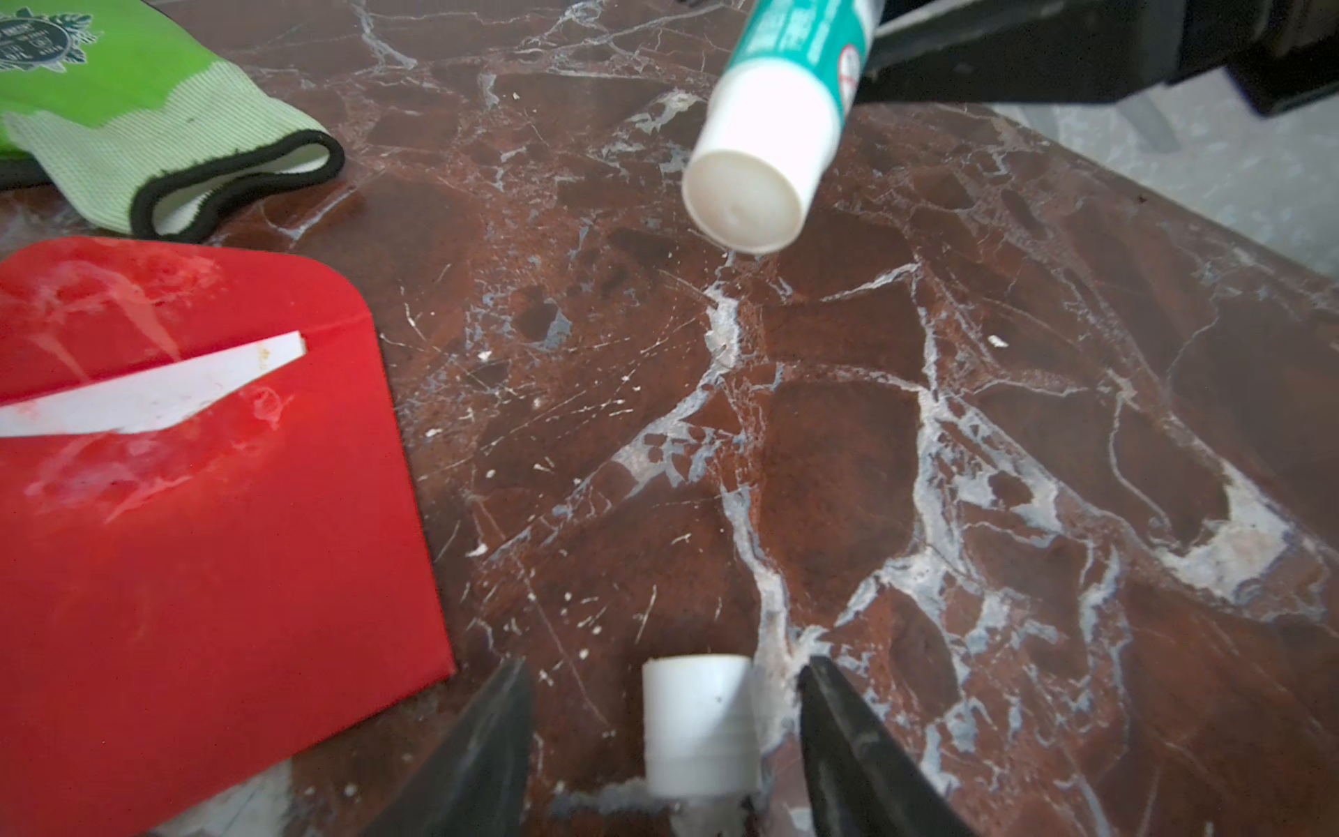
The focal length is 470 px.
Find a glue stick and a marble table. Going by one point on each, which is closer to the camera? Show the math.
Glue stick: pixel (783, 109), depth ≈ 7.1 cm
Marble table: pixel (870, 471), depth ≈ 15.3 cm
Depths: 7.1 < 15.3
Closer to the camera: glue stick
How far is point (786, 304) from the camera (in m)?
0.19
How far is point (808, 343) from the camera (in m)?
0.18
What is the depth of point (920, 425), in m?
0.17
